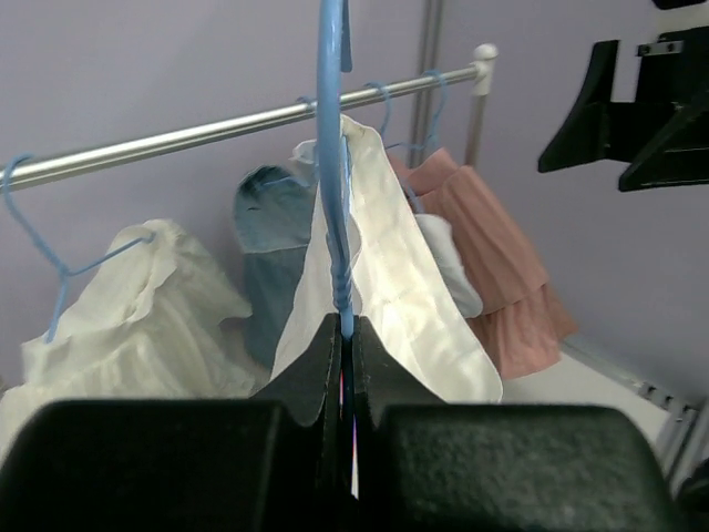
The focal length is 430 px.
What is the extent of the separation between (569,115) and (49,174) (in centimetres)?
42.7

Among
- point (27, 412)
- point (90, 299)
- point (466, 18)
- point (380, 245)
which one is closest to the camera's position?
point (380, 245)

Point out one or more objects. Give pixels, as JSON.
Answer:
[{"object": "hanger wire", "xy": [334, 167]}, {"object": "skirt", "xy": [411, 289]}]

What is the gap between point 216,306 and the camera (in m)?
0.631

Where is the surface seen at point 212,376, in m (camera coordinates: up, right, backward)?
(-0.155, -0.211, -0.630)

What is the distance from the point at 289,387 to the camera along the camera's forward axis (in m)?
0.083

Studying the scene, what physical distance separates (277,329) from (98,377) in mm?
299

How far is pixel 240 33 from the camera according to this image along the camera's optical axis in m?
0.622

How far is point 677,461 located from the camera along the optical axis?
70.3 centimetres

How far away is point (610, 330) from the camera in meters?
0.868

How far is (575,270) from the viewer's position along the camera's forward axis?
872mm

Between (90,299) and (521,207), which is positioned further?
(521,207)

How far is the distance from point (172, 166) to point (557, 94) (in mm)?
662

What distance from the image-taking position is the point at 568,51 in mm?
721

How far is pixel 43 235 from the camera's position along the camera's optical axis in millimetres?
548

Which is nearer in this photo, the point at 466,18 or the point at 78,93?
the point at 78,93

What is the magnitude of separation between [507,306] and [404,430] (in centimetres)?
57.1

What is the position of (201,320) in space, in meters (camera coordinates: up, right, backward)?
(-0.075, -0.228, -0.632)
